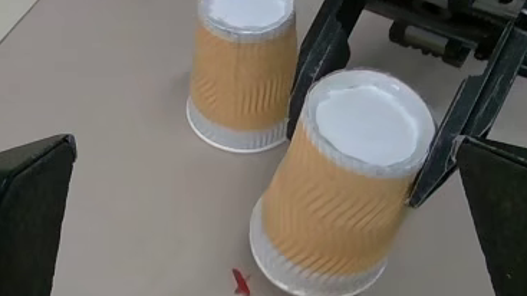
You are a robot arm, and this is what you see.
Jaw opening for the held cup @ (338, 184), in inches?
=> The held cup @ (338, 184): about 2.1 inches.
distance from camera to the held cup @ (338, 184), in inches?
=> Depth: 8.5 inches.
